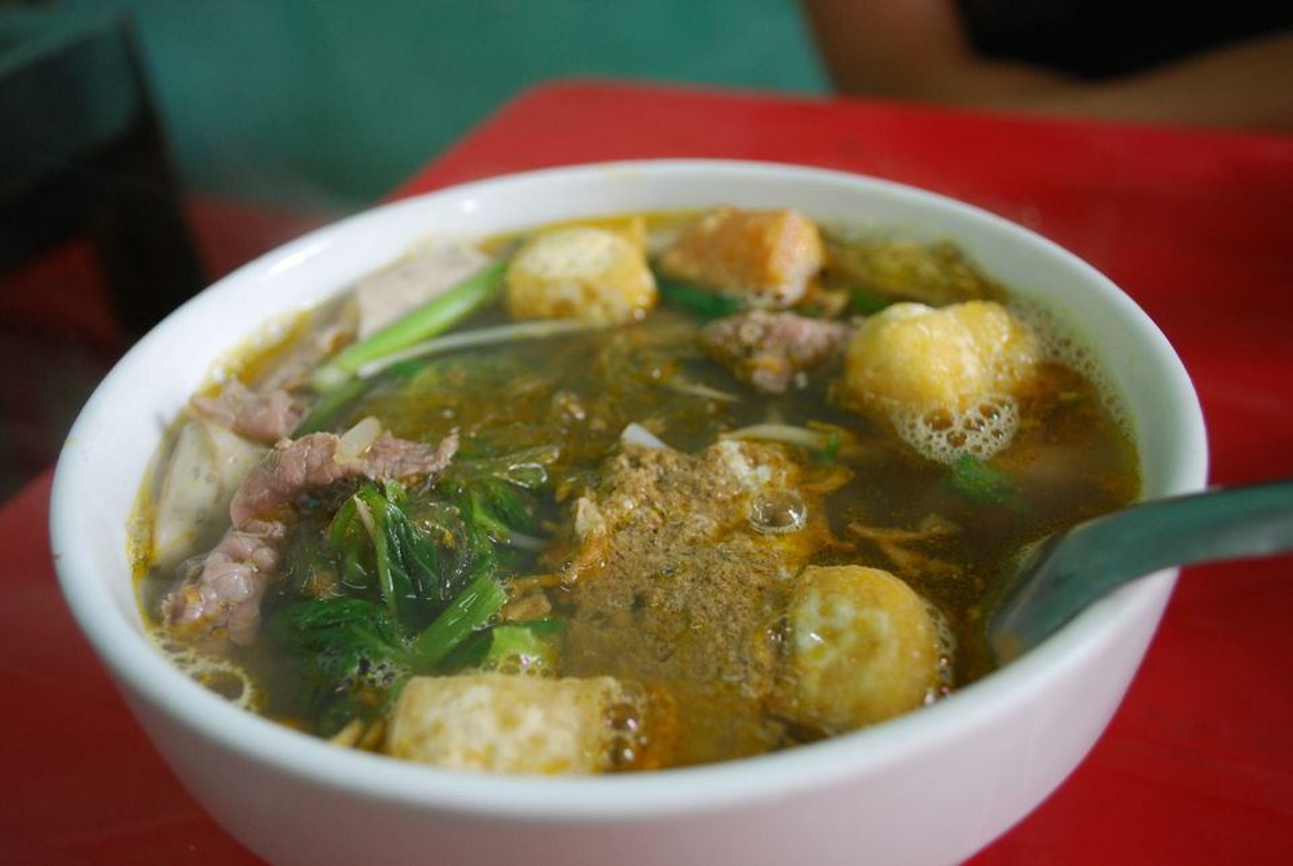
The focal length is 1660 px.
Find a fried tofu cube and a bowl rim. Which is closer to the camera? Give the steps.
Fried tofu cube: at (515, 723), depth ≈ 26.4 cm
Bowl rim: at (600, 789), depth ≈ 23.6 cm
Depths: 23.6 < 26.4
Closer: bowl rim
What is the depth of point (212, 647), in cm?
30.0
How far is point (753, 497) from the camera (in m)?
0.329
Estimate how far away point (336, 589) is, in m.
0.312
